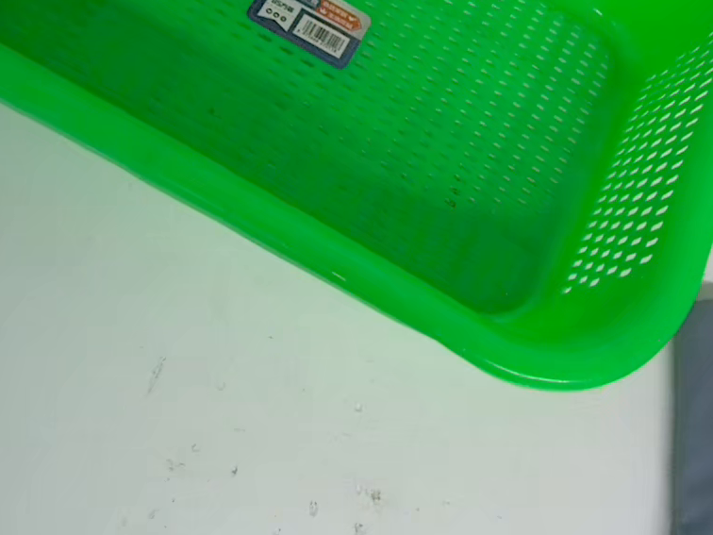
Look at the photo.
Q1. What distance is there between point (659, 11) and point (109, 523) in cm?
A1. 34.9 centimeters

Q2. At what distance from the camera does point (233, 434) appear in cm?
A2. 29.6 centimeters

Q3. What is the distance between the camera and point (659, 11) in cm?
A3. 32.3 centimeters

Q4. For the log: distance between point (492, 467) and point (597, 214) in cm?
A4. 12.9 centimeters

Q5. Give me the range from the camera to point (492, 467). Report lengths in cm.
A5. 29.5 centimeters

